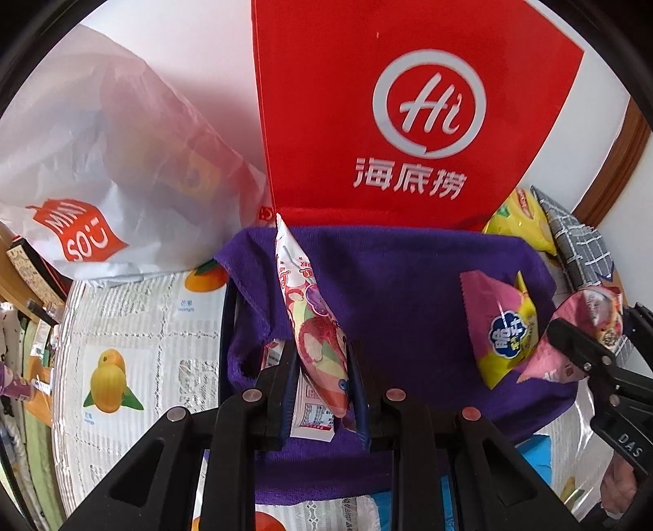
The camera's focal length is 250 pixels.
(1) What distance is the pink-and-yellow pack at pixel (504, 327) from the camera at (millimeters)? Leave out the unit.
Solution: 152
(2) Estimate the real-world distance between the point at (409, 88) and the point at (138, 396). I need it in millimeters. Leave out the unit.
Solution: 310
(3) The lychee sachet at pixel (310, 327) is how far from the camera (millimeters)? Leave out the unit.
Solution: 104
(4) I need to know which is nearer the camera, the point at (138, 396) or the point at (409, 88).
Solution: point at (409, 88)
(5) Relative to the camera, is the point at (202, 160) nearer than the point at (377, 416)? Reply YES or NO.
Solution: NO
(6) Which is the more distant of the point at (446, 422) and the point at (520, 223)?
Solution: point at (520, 223)
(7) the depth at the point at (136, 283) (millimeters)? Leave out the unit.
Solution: 214
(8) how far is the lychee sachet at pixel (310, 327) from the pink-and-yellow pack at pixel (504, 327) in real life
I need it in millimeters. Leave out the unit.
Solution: 152
